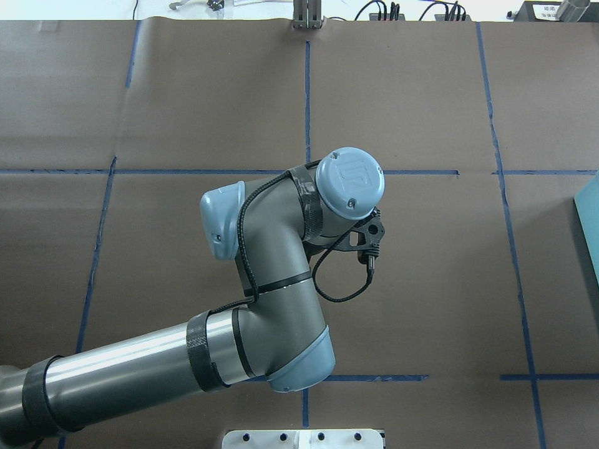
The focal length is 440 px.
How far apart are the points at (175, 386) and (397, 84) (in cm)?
79.0
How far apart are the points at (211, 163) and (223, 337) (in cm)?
53.6
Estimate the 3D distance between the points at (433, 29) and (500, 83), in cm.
20.7
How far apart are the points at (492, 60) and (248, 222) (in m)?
0.824
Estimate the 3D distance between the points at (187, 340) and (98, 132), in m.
0.674
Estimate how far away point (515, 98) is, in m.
0.968
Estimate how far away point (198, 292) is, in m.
0.810
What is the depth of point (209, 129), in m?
0.932
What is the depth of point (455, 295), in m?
0.811
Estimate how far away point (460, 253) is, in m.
0.836
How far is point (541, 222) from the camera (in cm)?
86.1
